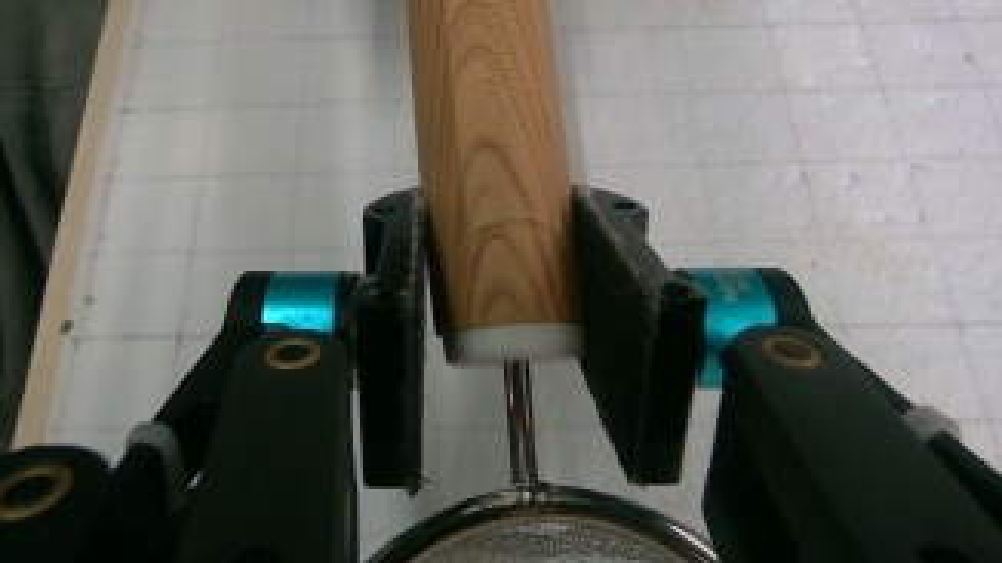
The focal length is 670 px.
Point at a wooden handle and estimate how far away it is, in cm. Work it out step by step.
Location: (490, 136)
Endpoints: (417, 112), (557, 96)
Size in the image = √((557 - 417)² + (112 - 96)²) = 141 px
Actual size ≈ 1.9 cm
Depth = focal length · actual size / size in the image = 670 · 1.9 / 141 = 9.0 cm
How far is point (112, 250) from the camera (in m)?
0.155
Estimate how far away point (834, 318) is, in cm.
14.1
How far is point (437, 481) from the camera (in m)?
0.133
